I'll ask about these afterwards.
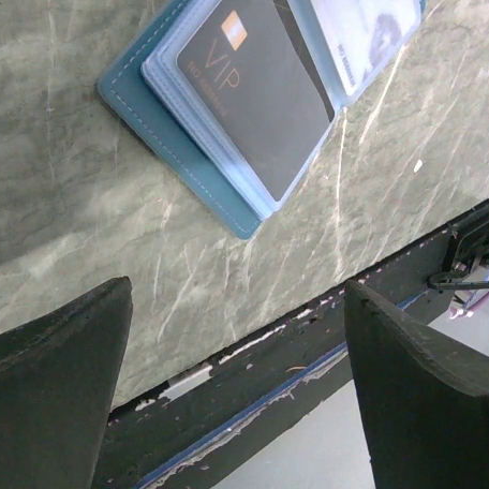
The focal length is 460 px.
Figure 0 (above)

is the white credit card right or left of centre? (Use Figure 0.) Right.
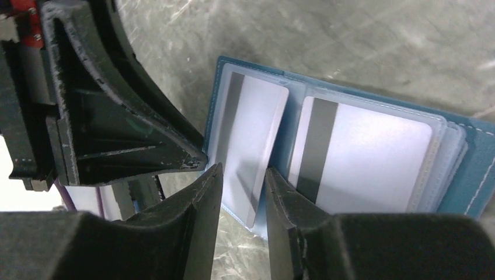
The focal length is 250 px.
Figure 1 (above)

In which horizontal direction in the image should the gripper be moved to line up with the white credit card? Right.
